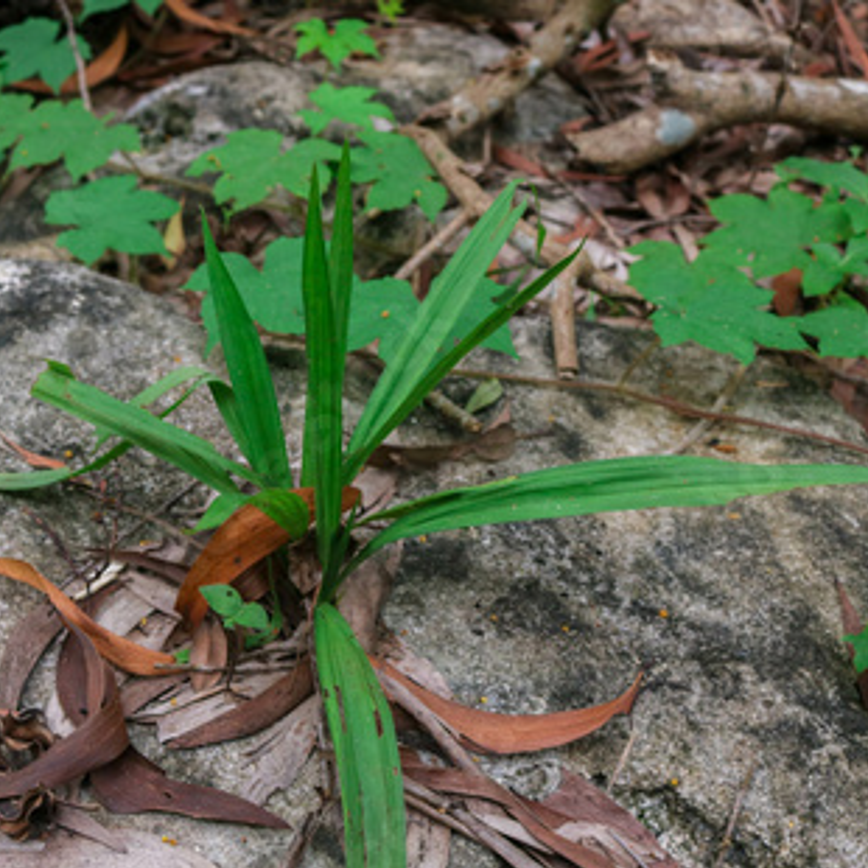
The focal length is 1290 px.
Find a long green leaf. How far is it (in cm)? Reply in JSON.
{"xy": [617, 491], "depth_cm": 62.1}
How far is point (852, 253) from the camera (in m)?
0.848
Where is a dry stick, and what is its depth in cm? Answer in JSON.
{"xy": [676, 404], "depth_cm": 81.2}
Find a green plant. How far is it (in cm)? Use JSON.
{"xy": [810, 256], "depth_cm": 86.2}
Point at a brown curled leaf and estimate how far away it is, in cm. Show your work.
Pixel: (516, 723)
Opposite edges: (373, 665), (628, 712)
Size in the image = sqrt((628 - 373)**2 + (712 - 665)**2) = 259 px
Actual size ~ 12.7 cm
Depth = focal length * actual size / size in the image = 1290 * 12.7 / 259 = 63.3 cm
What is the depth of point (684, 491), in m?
0.606
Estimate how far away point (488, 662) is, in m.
0.661
